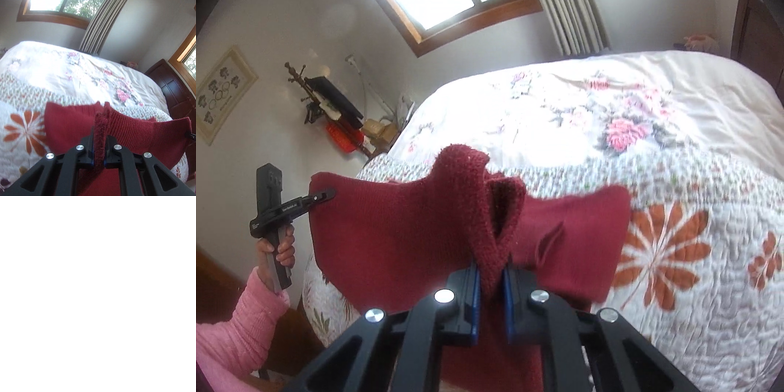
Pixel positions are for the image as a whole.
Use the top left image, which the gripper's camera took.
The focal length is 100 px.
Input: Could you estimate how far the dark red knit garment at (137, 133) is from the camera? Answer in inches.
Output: 5.5 inches
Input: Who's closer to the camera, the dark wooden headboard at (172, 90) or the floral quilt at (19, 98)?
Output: the floral quilt
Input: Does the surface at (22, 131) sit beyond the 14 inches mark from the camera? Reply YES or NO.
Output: NO
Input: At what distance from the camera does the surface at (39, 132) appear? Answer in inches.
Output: 7.8 inches
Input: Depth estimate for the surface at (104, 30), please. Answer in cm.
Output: 126.7 centimeters
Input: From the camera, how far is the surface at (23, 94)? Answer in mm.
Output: 280 millimeters
